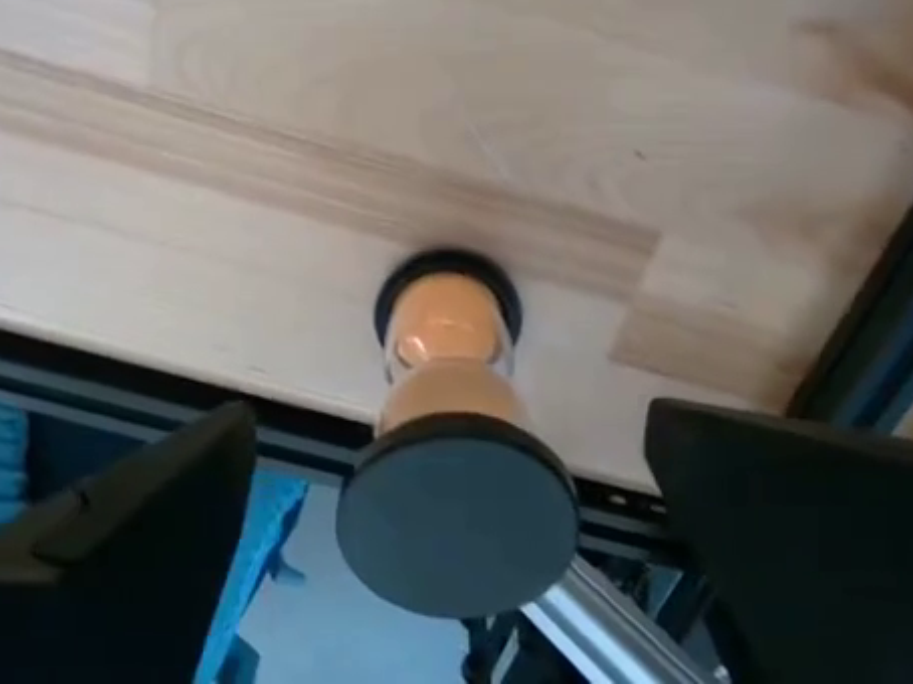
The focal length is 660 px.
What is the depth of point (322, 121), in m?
0.189
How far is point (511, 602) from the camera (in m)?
0.130
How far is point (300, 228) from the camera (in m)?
0.204
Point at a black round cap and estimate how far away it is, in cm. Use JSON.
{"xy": [455, 503], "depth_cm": 12.0}
